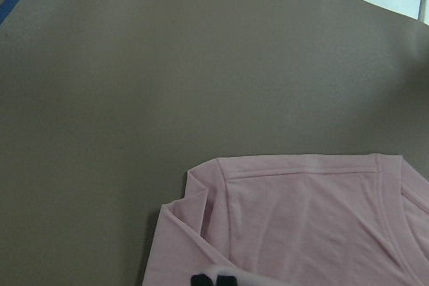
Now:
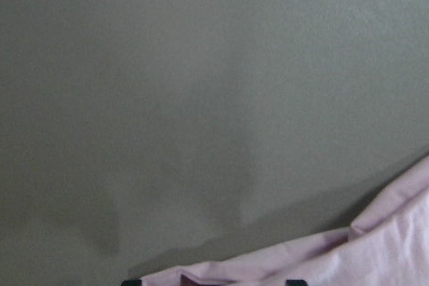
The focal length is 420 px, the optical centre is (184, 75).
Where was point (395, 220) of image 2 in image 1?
out of view
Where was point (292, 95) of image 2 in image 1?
out of view
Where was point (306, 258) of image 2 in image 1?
out of view
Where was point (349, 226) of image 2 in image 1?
out of view
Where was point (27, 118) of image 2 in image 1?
out of view
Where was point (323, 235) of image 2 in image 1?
out of view
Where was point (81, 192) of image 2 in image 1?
out of view
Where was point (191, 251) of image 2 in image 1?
out of view
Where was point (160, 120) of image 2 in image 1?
out of view
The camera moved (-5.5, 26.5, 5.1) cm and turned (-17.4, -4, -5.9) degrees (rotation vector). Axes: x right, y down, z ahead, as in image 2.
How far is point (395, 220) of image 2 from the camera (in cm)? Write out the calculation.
Match in image 1: out of view, so can't triangulate
Depth by eye ≈ 20.7 cm
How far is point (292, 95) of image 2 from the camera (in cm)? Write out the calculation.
Match in image 1: out of view, so can't triangulate
Depth by eye ≈ 20.8 cm
